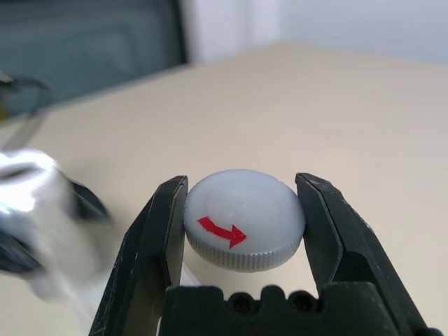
Q1. how wide would u say the grey cap is
A1. 50 millimetres

